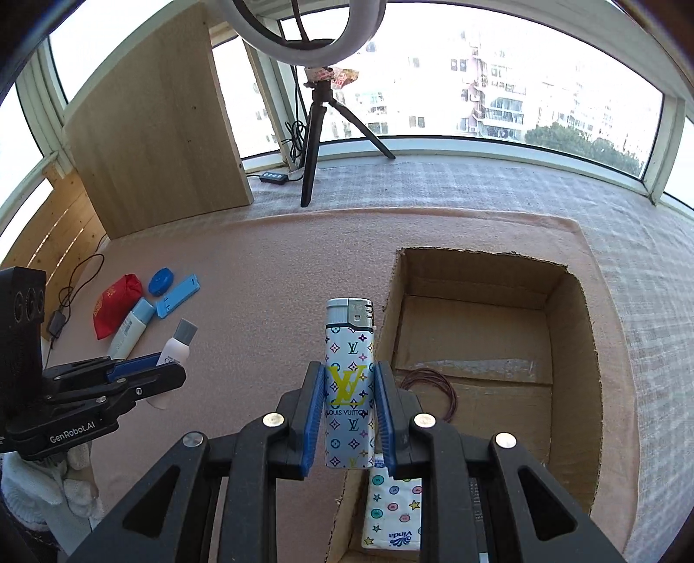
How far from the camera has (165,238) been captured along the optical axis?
1.465ft

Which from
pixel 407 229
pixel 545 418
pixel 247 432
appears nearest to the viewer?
pixel 247 432

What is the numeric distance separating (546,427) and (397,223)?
29.0cm

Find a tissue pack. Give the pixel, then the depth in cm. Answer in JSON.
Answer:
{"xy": [393, 511], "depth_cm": 13.3}

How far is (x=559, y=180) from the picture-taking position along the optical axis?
1.158 feet

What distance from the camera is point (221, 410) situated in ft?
0.759

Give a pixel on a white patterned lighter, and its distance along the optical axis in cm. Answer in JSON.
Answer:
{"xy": [349, 381], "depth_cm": 11.5}

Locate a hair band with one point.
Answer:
[430, 388]

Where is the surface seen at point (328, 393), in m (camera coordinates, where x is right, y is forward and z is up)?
(-0.008, 0.113, -0.041)

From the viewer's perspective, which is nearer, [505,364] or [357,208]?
[505,364]

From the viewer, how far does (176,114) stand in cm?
30.3

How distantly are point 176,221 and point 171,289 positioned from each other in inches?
8.82

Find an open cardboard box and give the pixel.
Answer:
(577, 347)

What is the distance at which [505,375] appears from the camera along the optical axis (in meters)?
0.198

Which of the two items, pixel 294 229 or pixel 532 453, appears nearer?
pixel 532 453

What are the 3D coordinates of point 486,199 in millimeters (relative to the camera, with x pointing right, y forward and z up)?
(206, 342, 152)

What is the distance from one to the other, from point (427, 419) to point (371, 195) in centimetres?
36.3

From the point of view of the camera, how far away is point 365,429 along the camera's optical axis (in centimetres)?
10.9

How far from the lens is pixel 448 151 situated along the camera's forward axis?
0.421m

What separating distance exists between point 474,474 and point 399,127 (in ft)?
1.774

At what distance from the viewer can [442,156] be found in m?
0.428
